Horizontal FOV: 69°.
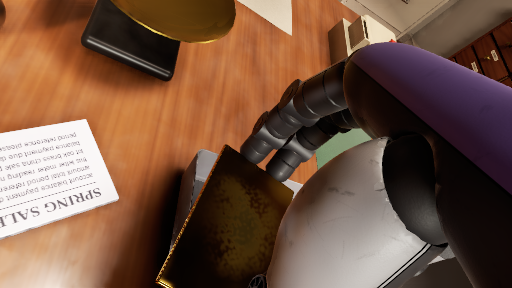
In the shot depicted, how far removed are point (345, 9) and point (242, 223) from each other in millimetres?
716

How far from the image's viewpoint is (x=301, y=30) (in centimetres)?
71.0

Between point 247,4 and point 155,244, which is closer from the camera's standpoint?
point 155,244

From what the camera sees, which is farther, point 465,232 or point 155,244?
point 155,244

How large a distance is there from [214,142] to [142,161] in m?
0.100

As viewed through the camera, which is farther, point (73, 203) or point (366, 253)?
point (73, 203)

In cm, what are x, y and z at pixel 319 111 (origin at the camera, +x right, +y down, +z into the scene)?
(4.4, -2.2, 25.5)

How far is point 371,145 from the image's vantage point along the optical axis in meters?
0.133

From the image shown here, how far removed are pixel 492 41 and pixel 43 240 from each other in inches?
88.47

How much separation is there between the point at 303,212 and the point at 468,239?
2.22 inches

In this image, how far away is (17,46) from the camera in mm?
379

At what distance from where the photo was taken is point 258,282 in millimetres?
166

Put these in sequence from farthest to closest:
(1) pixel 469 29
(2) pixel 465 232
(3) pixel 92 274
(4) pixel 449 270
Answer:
(1) pixel 469 29 > (4) pixel 449 270 > (3) pixel 92 274 > (2) pixel 465 232

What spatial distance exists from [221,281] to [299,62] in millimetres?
474

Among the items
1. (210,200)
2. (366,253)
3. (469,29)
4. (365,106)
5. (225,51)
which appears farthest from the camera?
(469,29)

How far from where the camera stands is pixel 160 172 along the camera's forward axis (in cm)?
40.8

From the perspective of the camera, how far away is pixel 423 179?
0.116 metres

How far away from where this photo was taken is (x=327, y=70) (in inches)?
9.29

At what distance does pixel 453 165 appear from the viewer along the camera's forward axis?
0.350ft

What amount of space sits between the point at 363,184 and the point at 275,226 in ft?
0.644

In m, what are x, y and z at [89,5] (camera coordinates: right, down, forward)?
(-0.203, -0.169, 0.453)

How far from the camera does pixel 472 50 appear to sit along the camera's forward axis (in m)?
2.030

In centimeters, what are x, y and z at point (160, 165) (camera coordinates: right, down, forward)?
(-10.6, 2.4, 41.2)
